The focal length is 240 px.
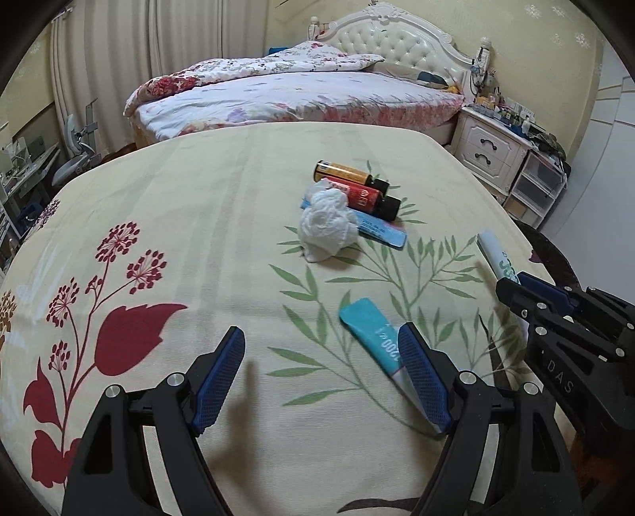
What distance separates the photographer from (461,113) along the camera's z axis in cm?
115.4

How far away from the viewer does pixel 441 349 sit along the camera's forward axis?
131mm

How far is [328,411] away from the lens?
0.11m

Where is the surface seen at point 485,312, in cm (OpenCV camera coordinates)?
(12.1, 3.3, 14.8)

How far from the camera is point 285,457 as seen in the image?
0.301 ft

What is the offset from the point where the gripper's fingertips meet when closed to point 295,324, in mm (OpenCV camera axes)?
(-15, -1, 9)

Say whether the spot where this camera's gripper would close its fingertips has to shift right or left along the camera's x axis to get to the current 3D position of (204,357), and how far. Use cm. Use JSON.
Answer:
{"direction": "left", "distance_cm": 4.7}

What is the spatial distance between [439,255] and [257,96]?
633 mm

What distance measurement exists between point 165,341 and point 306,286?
9.8cm

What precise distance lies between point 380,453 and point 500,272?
0.467ft

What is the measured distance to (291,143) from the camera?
292mm

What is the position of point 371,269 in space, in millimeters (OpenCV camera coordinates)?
(35, 2, 168)

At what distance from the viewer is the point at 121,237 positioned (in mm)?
176

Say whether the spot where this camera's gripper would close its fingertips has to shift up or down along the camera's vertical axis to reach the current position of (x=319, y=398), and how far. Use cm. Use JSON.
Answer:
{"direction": "down", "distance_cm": 3.3}

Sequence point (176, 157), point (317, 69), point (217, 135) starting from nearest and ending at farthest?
point (176, 157), point (217, 135), point (317, 69)

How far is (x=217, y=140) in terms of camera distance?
301mm

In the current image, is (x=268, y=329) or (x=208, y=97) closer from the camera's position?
(x=268, y=329)

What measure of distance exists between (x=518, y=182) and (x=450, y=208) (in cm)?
159.9

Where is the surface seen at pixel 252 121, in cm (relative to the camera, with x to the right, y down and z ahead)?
(-14.8, -31.3, 44.1)

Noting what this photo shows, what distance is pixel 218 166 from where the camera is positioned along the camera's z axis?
0.25 metres

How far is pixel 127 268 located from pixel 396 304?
0.21 m

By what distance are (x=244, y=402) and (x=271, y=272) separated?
86 millimetres

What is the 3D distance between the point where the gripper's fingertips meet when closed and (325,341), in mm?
9

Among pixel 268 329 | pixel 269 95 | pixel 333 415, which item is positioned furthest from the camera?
pixel 269 95

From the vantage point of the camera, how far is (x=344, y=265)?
0.17 m

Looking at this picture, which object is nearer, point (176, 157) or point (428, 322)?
point (428, 322)

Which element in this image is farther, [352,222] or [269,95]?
[269,95]
